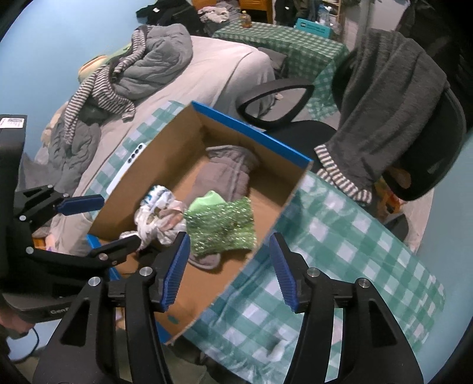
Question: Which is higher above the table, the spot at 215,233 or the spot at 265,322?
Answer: spot at 215,233

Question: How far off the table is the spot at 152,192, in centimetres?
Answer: 4.5

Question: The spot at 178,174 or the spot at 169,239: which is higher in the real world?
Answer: spot at 169,239

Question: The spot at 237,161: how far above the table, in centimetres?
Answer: 5.3

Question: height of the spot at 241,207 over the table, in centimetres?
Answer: 5.8

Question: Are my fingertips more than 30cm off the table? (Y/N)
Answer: N

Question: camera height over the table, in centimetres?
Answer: 31.1

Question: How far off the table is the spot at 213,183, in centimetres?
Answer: 5.5

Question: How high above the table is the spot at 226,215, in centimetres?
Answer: 6.3

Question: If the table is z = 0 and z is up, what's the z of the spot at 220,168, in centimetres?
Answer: 5.6

